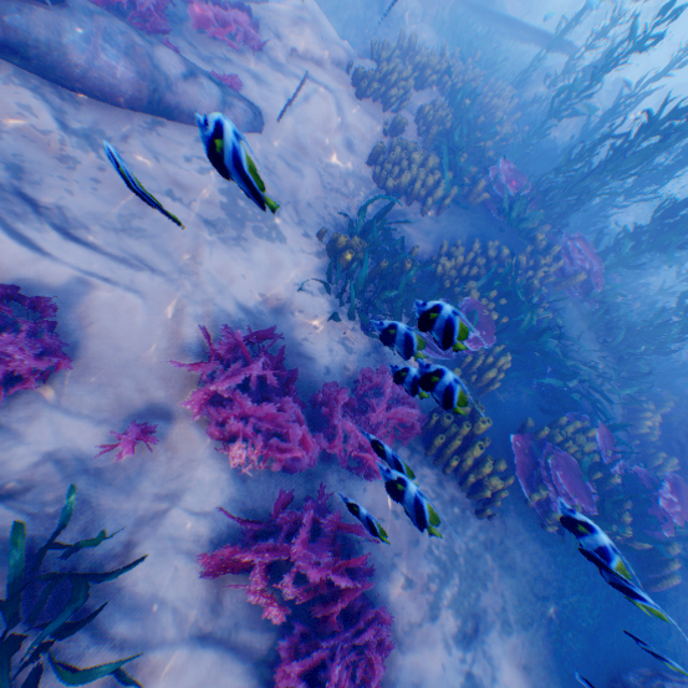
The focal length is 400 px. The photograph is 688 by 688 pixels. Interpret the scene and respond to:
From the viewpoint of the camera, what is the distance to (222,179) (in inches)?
249

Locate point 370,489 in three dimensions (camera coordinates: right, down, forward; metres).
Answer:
(0.35, 1.87, 5.15)

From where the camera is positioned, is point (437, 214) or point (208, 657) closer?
point (208, 657)

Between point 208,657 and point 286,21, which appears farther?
point 286,21

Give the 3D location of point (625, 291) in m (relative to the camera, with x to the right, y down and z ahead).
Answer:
(8.46, -1.58, 11.55)

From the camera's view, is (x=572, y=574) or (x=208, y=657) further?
(x=572, y=574)

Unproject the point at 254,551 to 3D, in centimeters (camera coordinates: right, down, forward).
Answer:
(-86, 203, 397)

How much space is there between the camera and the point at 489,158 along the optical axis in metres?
9.94

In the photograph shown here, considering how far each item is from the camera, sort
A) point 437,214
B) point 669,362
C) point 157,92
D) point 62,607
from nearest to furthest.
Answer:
point 62,607, point 157,92, point 437,214, point 669,362

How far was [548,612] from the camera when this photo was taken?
5141 mm

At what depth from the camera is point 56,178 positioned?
16.5ft

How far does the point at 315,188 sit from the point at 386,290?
2.45m

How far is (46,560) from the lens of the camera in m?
3.63

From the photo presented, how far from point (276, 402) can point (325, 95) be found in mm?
6932

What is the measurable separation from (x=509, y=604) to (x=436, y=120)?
946 cm

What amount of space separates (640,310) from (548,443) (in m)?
6.87

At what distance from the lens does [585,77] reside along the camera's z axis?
1243 cm

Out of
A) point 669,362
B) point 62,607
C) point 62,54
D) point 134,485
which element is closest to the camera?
point 62,607

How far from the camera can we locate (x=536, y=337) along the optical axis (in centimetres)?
694

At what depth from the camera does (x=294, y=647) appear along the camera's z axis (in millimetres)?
3775

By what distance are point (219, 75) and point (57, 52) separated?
8.87ft

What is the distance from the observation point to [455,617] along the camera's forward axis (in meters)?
4.61

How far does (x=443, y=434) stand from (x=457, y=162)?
577cm
